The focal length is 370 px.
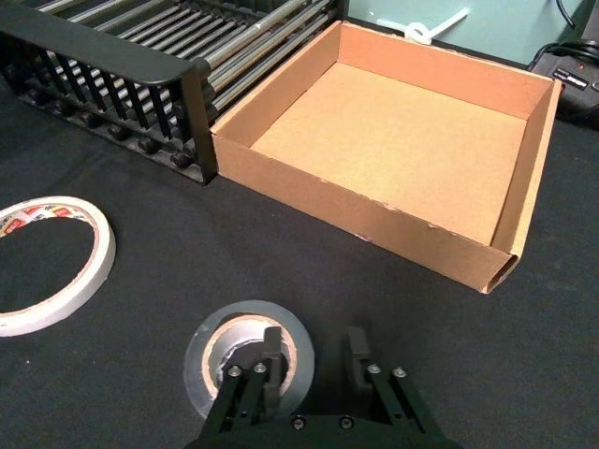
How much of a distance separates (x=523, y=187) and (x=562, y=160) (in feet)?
0.326

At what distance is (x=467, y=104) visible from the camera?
1.105 ft

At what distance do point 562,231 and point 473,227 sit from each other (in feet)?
0.198

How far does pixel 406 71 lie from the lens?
13.75 inches

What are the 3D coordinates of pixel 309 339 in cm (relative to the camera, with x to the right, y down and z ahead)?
(0.4, 5.5, 18.6)

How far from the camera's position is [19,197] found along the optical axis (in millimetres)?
258

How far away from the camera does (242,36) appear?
246 mm

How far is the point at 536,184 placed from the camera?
21.7cm

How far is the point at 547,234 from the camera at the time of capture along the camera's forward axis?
24.4 cm

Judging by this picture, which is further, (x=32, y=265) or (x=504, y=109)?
(x=504, y=109)

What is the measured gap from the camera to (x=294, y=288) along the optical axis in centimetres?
21.6

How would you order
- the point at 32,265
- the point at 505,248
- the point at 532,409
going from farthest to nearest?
the point at 32,265, the point at 505,248, the point at 532,409

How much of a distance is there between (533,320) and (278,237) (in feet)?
0.512

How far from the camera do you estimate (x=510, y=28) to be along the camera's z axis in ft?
1.215

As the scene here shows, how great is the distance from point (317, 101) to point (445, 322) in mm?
223

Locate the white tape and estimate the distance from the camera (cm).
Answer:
(98, 244), 21.9 cm

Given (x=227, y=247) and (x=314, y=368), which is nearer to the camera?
(x=314, y=368)

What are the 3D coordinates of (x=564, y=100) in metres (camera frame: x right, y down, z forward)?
(0.223, -0.110, 0.310)
